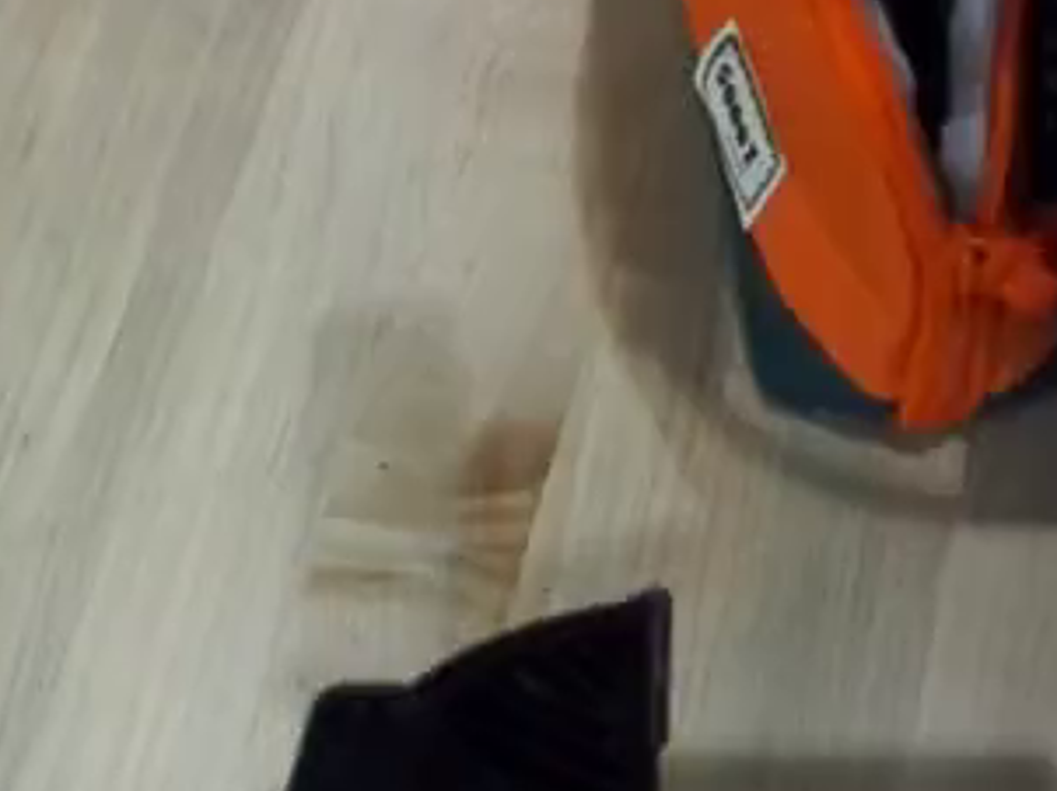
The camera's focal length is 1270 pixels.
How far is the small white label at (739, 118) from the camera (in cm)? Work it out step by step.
Actual size ≈ 3.5 cm
Endpoints: (713, 39), (767, 202)
Apparent size = √((767 - 713)² + (202 - 39)²) = 172 px
Depth = focal length · actual size / apparent size = 1270 · 3.5 / 172 = 25.8 cm
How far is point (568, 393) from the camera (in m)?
0.293
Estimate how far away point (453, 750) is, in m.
0.147
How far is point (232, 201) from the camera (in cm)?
30.5
